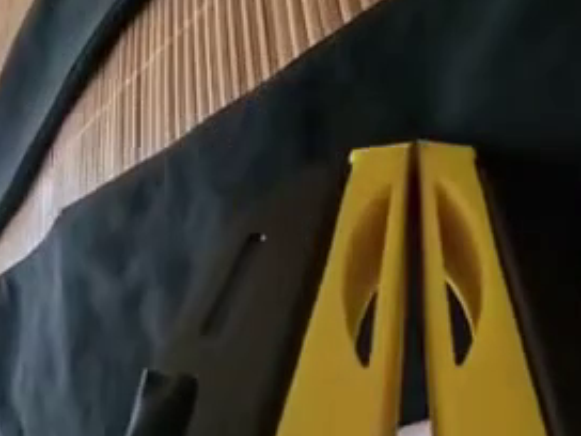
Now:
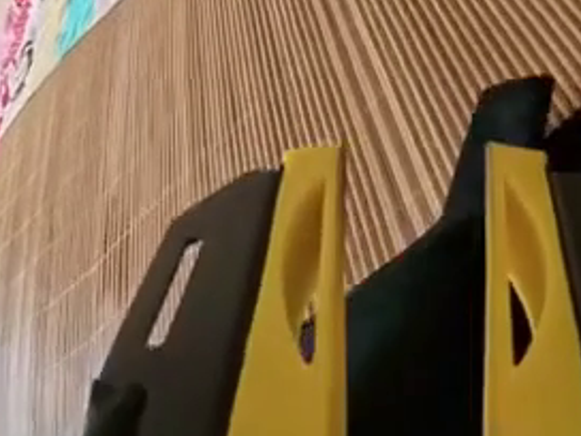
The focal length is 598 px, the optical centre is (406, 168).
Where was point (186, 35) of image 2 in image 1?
out of view
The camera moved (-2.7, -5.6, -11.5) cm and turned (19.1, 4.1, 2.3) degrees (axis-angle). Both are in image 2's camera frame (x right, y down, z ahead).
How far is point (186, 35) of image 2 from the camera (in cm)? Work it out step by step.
Same point in image 1: out of view, so can't triangulate
Depth by eye ≈ 59.5 cm
